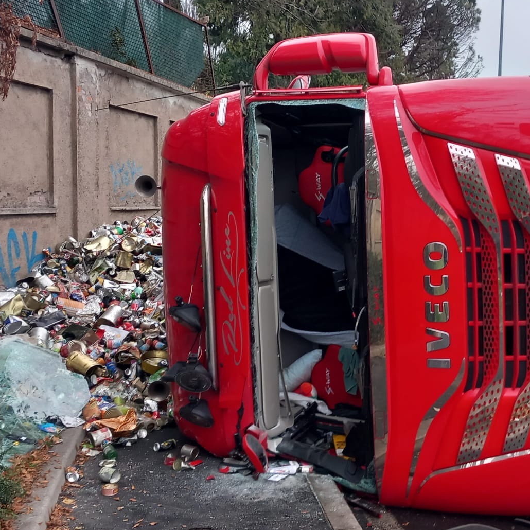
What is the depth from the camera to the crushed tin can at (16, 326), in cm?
650.4
